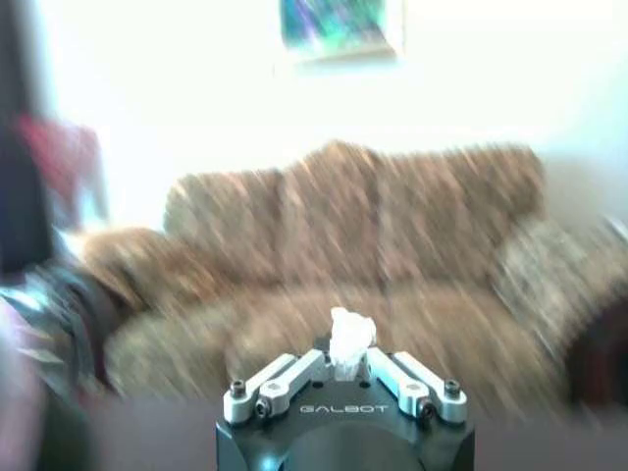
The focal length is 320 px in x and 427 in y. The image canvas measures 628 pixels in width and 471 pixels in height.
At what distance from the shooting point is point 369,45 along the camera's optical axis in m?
1.85

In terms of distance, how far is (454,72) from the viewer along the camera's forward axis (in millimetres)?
1789

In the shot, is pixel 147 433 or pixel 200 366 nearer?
pixel 147 433

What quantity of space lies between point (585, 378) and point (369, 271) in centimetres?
89.0

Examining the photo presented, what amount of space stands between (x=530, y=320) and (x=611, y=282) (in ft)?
0.88

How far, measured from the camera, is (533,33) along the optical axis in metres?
1.70

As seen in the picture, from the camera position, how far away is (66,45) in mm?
2243

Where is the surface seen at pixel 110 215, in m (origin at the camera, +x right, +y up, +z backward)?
(-1.521, 0.135, -2.319)

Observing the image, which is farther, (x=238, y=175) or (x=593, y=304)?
(x=238, y=175)

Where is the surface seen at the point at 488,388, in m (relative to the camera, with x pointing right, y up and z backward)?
(0.524, -0.342, -0.978)

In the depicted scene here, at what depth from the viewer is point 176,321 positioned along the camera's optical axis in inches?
53.27

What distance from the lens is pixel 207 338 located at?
123.6cm

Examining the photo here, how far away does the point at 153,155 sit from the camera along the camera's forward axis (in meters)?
2.21

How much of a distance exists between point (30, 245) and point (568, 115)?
349.4 cm

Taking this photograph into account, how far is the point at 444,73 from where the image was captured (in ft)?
5.91

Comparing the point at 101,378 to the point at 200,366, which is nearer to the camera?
the point at 200,366

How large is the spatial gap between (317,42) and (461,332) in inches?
57.73

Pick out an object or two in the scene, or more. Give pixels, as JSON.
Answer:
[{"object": "crumpled white paper wad", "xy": [350, 340]}]
